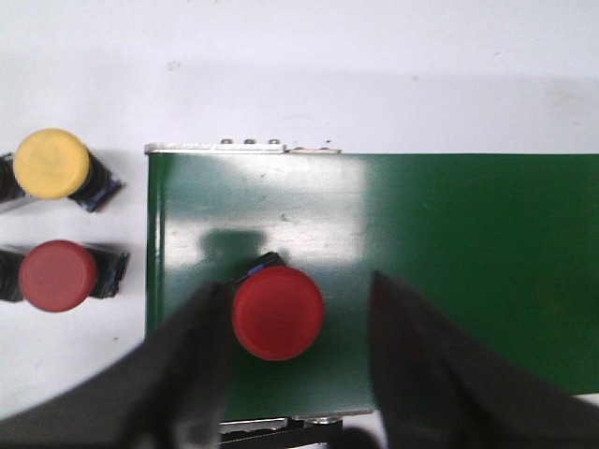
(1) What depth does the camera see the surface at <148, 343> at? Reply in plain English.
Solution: 8.5 centimeters or so.
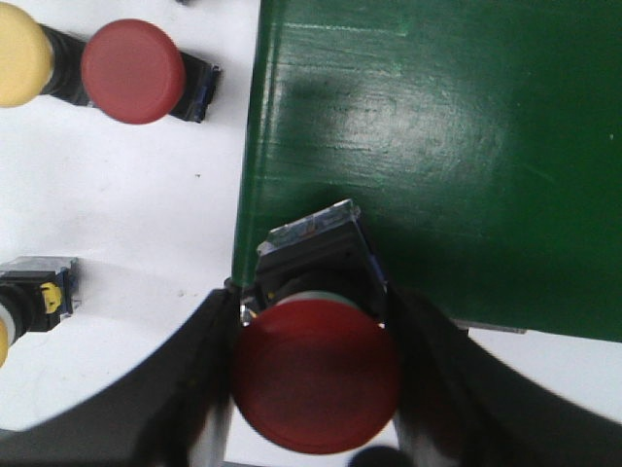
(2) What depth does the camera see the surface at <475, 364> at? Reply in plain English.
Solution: 8.4 centimeters or so.
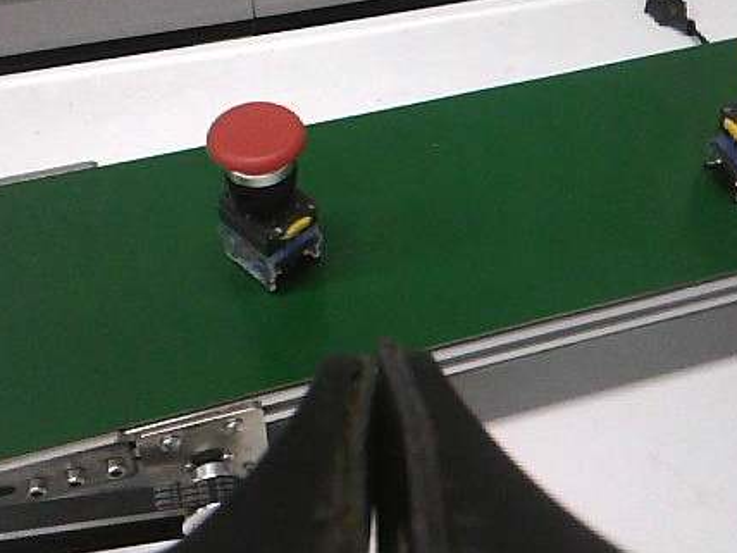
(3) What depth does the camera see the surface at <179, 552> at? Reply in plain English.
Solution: 6.8 centimeters or so.
